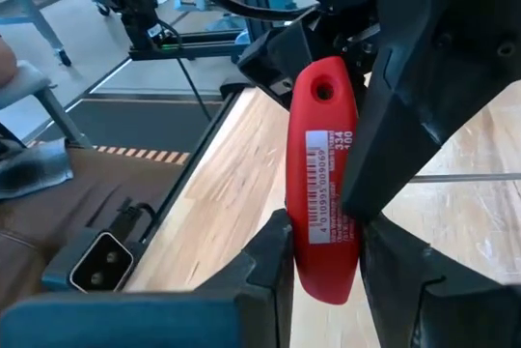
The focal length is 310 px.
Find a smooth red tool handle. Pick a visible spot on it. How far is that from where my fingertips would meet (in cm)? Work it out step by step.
Where the fingertips would meet: at (323, 226), depth ≈ 10.9 cm
Smooth red tool handle: at (323, 109), depth ≈ 9.3 cm
Ahead = object depth − fingertip depth = 9.3 − 10.9 = -1.6 cm
Right of the fingertips ≈ -0.1 cm
Down from the fingertips ≈ -3.7 cm
Total distance = √(ahead² + right² + down²) = √((-1.6)² + (-0.1)² + (-3.7)²) = 4.0 cm
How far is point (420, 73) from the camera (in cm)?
8.7
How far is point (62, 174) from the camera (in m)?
0.590
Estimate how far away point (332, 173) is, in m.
0.093
